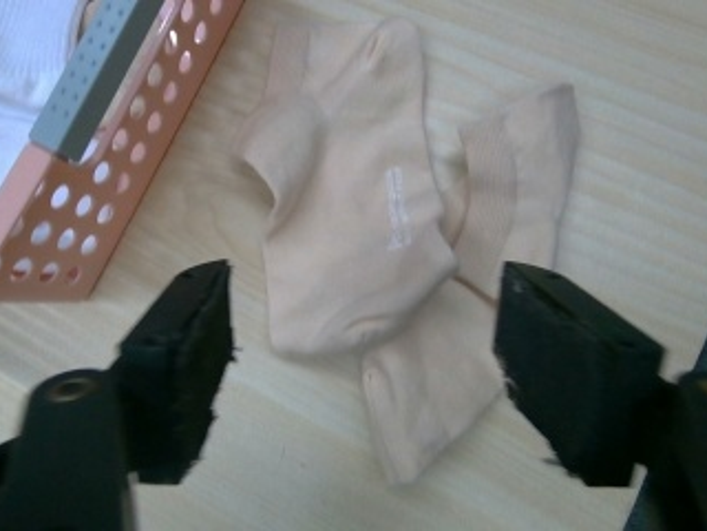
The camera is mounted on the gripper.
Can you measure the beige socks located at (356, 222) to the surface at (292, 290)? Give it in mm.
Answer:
Looks like 42 mm.
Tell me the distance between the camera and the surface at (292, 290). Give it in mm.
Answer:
Its depth is about 212 mm.
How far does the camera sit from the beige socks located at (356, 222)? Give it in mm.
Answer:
214 mm, roughly.
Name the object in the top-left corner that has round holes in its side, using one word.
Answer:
Basket
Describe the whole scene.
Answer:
Two beige socks lie loosely on a pale wood-grain surface, between the two black fingers of a gripper. In the top-left corner is part of a pinkish basket with round holes and a grey handle, with white fabric inside it.
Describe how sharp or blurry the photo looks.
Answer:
The photo is somewhat soft and blurry, with little fine detail.
